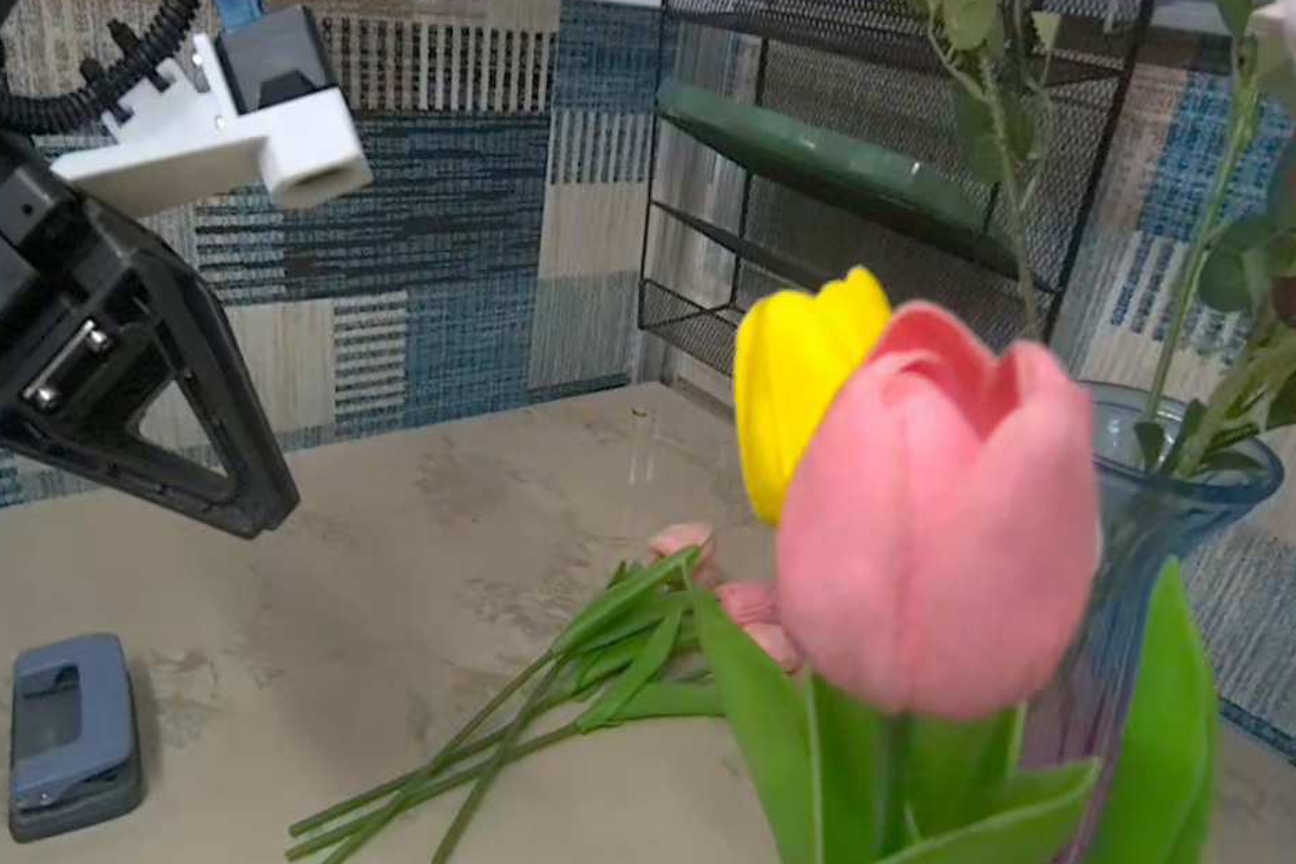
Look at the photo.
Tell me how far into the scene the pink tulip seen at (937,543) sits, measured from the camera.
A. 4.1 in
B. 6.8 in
A
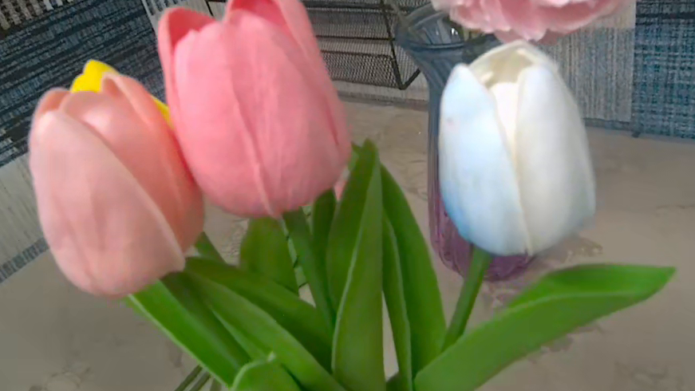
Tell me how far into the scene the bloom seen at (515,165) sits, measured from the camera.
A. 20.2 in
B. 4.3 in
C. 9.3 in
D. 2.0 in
B
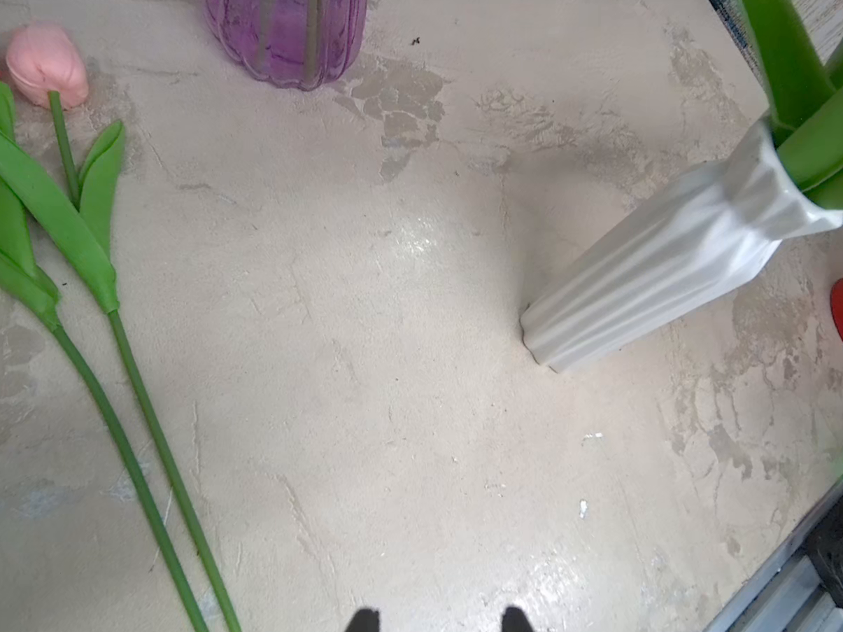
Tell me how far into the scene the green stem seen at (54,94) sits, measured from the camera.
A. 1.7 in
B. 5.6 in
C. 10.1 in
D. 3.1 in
C
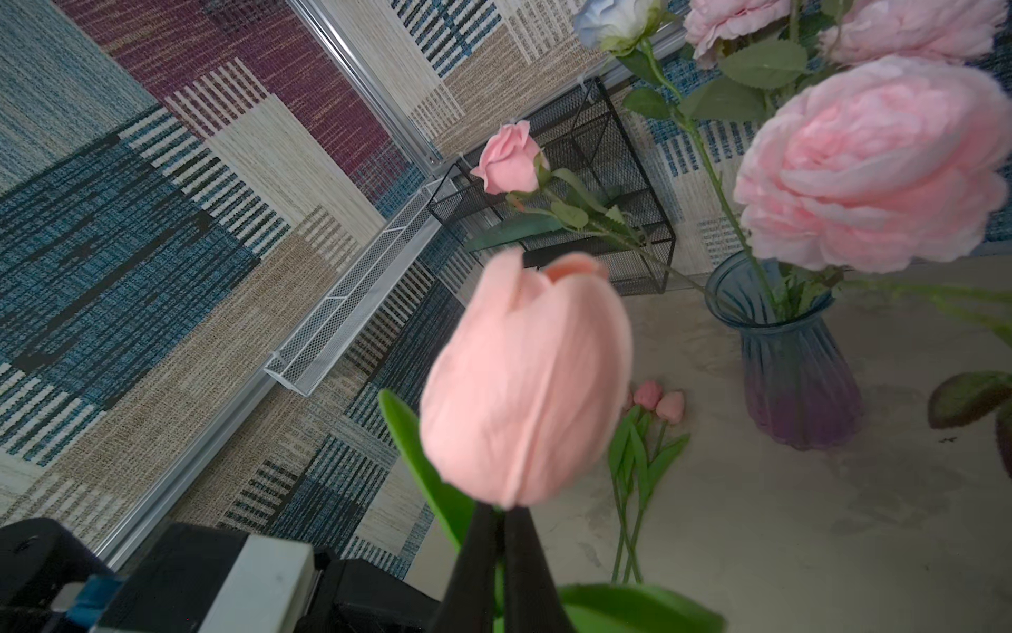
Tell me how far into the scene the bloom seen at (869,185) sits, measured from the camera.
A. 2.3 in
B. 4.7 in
B
